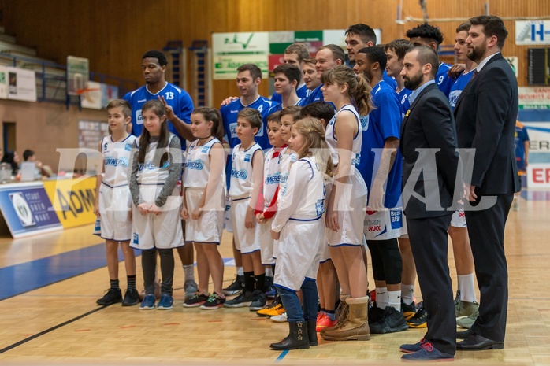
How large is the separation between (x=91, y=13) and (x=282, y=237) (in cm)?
2059

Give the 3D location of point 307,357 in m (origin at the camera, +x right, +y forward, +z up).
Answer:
(0.20, 4.14, -1.10)

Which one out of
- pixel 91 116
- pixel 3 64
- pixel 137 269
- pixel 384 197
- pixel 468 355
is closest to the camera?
pixel 468 355

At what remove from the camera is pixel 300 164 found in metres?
4.42

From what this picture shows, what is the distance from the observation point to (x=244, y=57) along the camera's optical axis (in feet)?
71.0

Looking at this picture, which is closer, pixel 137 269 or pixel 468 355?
pixel 468 355

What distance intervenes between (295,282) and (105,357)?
130 centimetres

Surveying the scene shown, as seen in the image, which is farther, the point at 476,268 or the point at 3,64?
the point at 3,64

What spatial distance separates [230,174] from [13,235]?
6244 millimetres

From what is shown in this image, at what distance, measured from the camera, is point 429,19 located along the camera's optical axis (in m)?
20.5

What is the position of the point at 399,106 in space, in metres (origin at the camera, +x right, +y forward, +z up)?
(0.96, 5.09, 0.59)

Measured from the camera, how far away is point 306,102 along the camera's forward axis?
19.3 ft

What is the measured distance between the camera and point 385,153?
4.67m

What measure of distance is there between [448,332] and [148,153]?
10.5 ft

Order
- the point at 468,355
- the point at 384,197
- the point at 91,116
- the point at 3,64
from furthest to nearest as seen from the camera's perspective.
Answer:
the point at 91,116, the point at 3,64, the point at 384,197, the point at 468,355

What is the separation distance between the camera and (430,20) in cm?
2039

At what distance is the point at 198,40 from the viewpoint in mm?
22156

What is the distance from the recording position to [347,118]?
446 centimetres

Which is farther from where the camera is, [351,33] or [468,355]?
[351,33]

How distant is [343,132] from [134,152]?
242 centimetres

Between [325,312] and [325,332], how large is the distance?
0.96ft

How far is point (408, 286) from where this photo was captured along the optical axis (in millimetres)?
5117

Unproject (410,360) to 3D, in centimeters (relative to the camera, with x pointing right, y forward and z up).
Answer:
(80, 393, -106)
